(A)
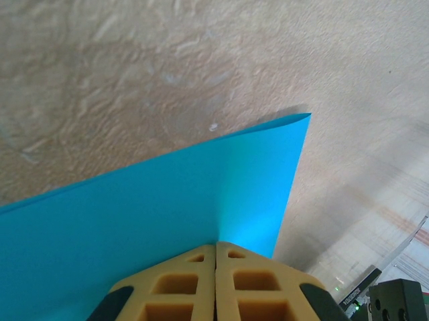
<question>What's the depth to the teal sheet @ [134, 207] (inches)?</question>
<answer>2.4 in</answer>
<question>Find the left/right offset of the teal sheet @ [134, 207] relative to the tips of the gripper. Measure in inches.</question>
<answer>0.7 in left</answer>
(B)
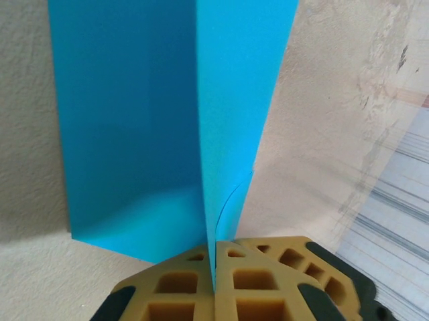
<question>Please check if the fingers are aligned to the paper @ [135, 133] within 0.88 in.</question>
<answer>no</answer>
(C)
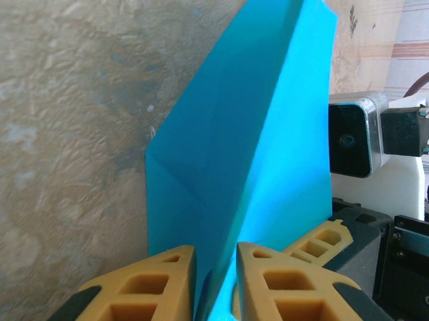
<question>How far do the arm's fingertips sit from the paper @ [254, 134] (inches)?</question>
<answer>1.8 in</answer>
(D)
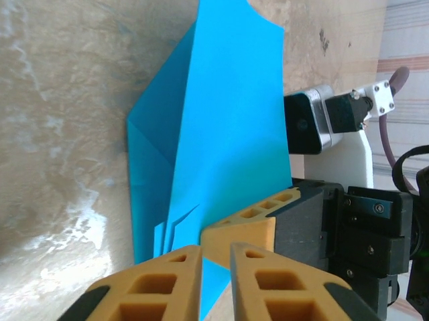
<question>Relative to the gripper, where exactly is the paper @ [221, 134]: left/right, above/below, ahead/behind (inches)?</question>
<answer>0.1 in right, 0.9 in up and 2.3 in forward</answer>
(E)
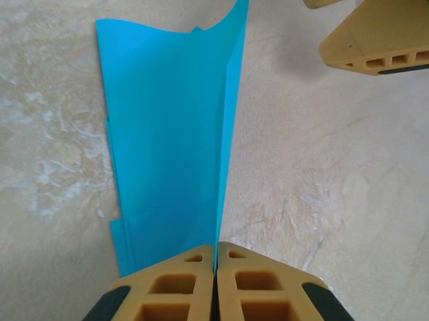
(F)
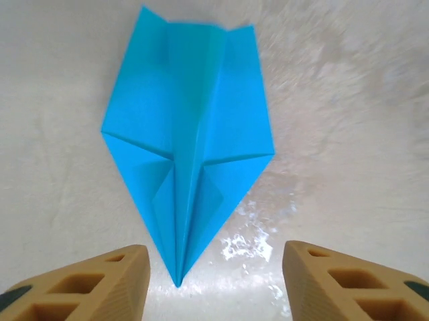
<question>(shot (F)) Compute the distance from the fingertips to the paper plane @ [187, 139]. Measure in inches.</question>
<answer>4.1 in</answer>
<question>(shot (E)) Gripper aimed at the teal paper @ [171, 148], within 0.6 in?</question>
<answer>no</answer>
